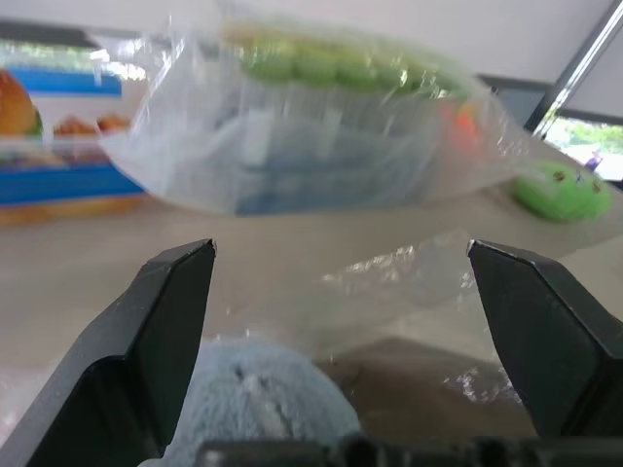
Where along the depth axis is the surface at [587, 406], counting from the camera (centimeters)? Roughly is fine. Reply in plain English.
The distance between the lens and the surface at [587, 406] is 6cm.
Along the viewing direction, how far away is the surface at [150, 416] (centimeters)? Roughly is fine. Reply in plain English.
The camera is separated from the surface at [150, 416] by 7cm.
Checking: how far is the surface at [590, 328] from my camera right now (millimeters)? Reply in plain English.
The surface at [590, 328] sits 63mm from the camera.
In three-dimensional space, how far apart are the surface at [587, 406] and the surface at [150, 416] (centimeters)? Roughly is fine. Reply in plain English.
The direct distance between the surface at [587, 406] and the surface at [150, 416] works out to 7cm.
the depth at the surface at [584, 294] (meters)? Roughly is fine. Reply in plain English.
Seen from the camera, the surface at [584, 294] lies at a depth of 0.07m.
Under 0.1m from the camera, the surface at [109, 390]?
yep
